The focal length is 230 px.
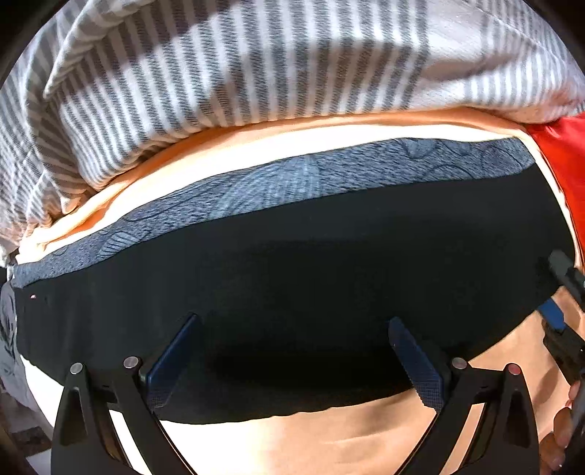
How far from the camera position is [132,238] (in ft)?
0.629

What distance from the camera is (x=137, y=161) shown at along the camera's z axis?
8.17 inches

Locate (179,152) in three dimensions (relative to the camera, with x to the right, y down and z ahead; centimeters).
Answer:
(-12.7, -10.2, 21.0)

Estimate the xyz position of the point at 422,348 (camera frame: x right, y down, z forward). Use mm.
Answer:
(54, 44, 78)

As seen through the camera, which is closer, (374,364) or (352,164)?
(374,364)

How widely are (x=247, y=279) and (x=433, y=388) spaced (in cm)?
13.2

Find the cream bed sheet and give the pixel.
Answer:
[329,439]

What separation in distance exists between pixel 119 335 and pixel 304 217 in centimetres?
21.8

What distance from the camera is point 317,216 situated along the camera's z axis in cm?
16.2

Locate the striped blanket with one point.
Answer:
(219, 80)

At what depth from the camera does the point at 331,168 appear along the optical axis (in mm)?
189

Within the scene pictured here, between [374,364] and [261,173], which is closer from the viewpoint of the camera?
[374,364]

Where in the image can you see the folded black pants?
(293, 278)

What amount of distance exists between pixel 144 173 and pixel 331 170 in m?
0.212

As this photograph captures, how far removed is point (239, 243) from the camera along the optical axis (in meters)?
0.165

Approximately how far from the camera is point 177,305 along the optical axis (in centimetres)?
16.1

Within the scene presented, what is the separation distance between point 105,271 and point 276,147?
0.229 m

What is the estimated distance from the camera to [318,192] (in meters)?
0.185

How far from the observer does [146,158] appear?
0.697ft
